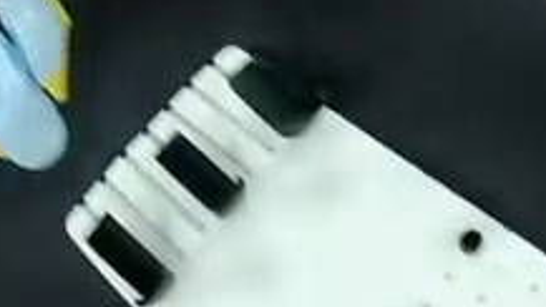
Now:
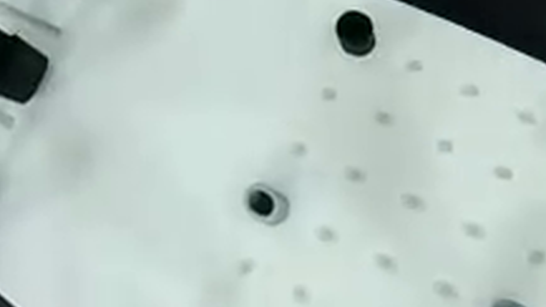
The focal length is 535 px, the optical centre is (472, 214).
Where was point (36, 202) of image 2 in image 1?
[218, 290]
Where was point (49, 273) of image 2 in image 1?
out of view
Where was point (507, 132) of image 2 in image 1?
out of view
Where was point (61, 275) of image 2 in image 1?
out of view
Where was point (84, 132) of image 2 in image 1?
[269, 255]
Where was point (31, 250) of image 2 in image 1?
out of view
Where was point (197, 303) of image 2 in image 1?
out of view
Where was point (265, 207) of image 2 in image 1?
out of view
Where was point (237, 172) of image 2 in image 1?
out of view
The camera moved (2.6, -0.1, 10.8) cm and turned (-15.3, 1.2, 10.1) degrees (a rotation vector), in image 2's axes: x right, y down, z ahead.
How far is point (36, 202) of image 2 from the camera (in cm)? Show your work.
Match in image 1: (218, 290)
Lens distortion: too large to triangulate
Estimated depth ≈ 14.6 cm
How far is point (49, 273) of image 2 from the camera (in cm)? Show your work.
Match in image 1: out of view, so can't triangulate
Estimated depth ≈ 14.4 cm
